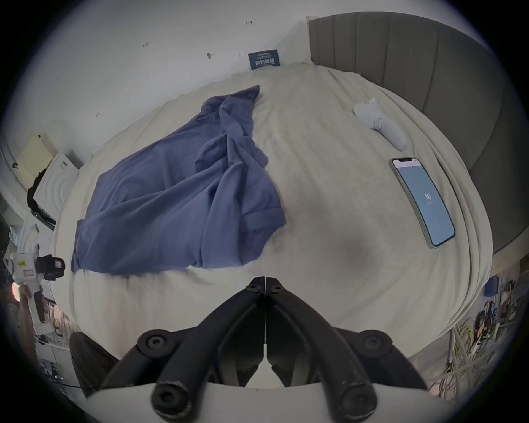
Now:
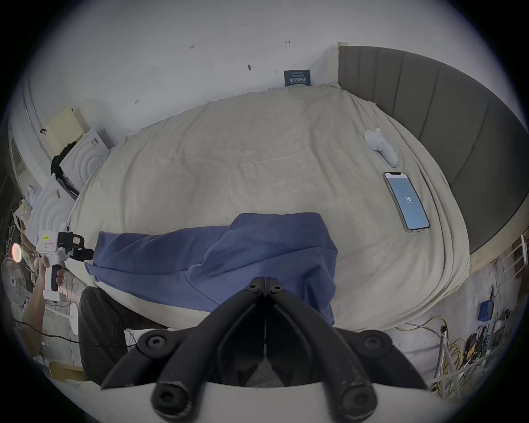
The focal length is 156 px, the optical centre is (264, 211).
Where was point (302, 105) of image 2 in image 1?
[269, 84]
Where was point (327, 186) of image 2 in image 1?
[311, 192]
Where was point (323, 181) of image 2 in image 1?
[304, 186]
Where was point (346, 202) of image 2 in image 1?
[344, 218]
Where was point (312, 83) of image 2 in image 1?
[281, 63]
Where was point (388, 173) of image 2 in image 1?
[396, 161]
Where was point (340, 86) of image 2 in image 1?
[314, 62]
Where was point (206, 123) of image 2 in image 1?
[159, 125]
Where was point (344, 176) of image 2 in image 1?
[336, 171]
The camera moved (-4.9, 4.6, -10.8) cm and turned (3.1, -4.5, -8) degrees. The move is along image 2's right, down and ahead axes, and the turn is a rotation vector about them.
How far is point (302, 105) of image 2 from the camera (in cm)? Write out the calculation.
Same point in image 1: (269, 84)
Lens distortion: too large to triangulate
Depth by eye ~ 51.1 cm
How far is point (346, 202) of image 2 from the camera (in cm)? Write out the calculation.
Same point in image 1: (344, 218)
Lens distortion: too large to triangulate
Depth by eye ~ 25.9 cm
